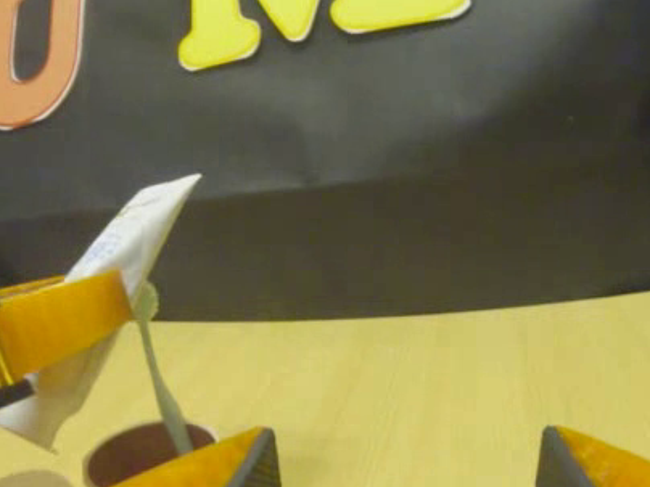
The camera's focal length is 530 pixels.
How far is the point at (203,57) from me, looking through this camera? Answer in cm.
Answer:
Approx. 55.2cm.
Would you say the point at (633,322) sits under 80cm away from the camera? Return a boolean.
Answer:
True
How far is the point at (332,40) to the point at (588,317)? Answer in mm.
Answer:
Approx. 414mm.
